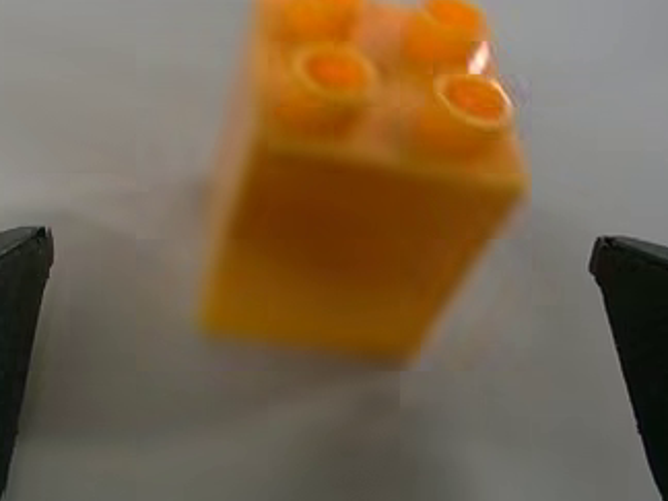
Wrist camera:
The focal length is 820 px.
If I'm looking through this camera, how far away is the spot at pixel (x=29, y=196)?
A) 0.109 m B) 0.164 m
A)

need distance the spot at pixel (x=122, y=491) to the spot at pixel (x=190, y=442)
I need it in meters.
0.010 m

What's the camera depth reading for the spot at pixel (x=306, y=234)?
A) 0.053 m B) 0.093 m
B)

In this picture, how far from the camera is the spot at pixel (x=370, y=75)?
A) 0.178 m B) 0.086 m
B)

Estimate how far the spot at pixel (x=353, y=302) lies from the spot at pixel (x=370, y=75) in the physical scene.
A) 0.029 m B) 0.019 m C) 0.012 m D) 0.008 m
A)

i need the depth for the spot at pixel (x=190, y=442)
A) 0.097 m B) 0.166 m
A)

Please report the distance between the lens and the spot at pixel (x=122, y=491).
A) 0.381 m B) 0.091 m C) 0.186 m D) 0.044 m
B)

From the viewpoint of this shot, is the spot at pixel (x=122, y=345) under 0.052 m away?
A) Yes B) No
B)

